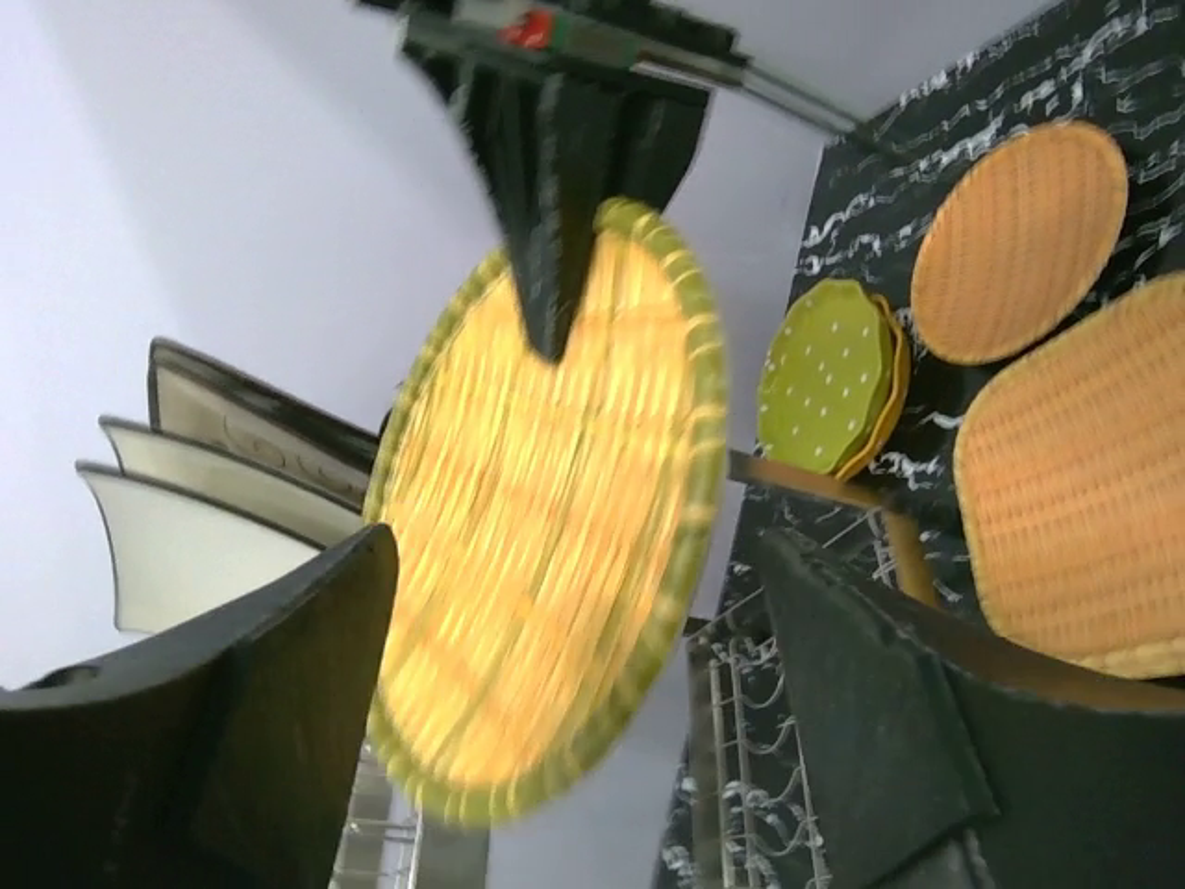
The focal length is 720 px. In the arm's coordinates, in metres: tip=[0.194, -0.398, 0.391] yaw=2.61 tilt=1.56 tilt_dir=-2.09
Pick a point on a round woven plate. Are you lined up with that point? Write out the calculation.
Round woven plate: pixel (548, 495)
Spot straight below the gripper: (659, 562)
Gap right in the image ≈ -0.048 m
Gap up in the image ≈ 0.046 m
Image right, in the arm's axes = (cos(yaw), sin(yaw)) = (cos(2.61), sin(2.61)) = (-0.862, 0.507)
Image up, in the arm's axes = (-sin(yaw), cos(yaw)) = (-0.507, -0.862)
Move = gap right × image right + gap up × image up = -0.048 × (-0.862, 0.507) + 0.046 × (-0.507, -0.862) = (0.018, -0.064) m
New position = tip + move = (0.194, -0.398) + (0.018, -0.064) = (0.212, -0.462) m
Distance to move = √(0.018² + (-0.064)²) = 0.066 m
Lined up (within 0.02 m)? 0.066 ≥ 0.02, so no
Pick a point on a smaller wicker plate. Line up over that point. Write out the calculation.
Smaller wicker plate: pixel (1067, 445)
Spot straight below the gripper: (659, 562)
Gap right in the image ≈ -0.078 m (measured in the arm's xy plane; from this camera angle, the point appears right of the landing spot)
Gap up in the image ≈ 0.205 m
Image right, in the arm's axes = (cos(yaw), sin(yaw)) = (cos(2.61), sin(2.61)) = (-0.862, 0.507)
Image up, in the arm's axes = (-sin(yaw), cos(yaw)) = (-0.507, -0.862)
Move = gap right × image right + gap up × image up = -0.078 × (-0.862, 0.507) + 0.205 × (-0.507, -0.862) = (-0.037, -0.216) m
New position = tip + move = (0.194, -0.398) + (-0.037, -0.216) = (0.157, -0.614) m
Distance to move = √((-0.037)² + (-0.216)²) = 0.219 m
Lined up to begin with (within 0.02 m)? 0.219 ≥ 0.02, so no
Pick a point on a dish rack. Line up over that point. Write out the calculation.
Dish rack: pixel (384, 832)
Spot straight below the gripper: (659, 562)
Gap right in the image ≈ -0.444 m
Gap up in the image ≈ 0.030 m (measured in the arm's xy plane; from this camera angle, the point appears below the landing spot)
Image right, in the arm's axes = (cos(yaw), sin(yaw)) = (cos(2.61), sin(2.61)) = (-0.862, 0.507)
Image up, in the arm's axes = (-sin(yaw), cos(yaw)) = (-0.507, -0.862)
Move = gap right × image right + gap up × image up = -0.444 × (-0.862, 0.507) + 0.030 × (-0.507, -0.862) = (0.368, -0.251) m
New position = tip + move = (0.194, -0.398) + (0.368, -0.251) = (0.562, -0.649) m
Distance to move = √(0.368² + (-0.251)²) = 0.445 m
Lined up to begin with (within 0.02 m)? 0.445 ≥ 0.02, so no
